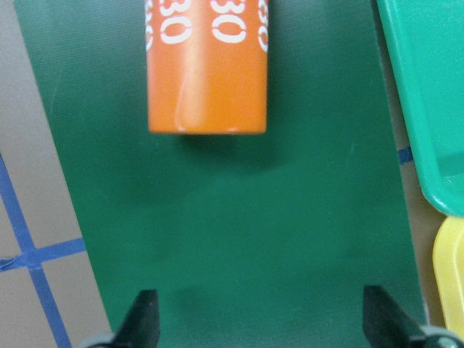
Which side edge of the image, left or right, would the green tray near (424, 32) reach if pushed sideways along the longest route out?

left

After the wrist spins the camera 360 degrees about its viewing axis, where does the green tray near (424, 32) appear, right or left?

right

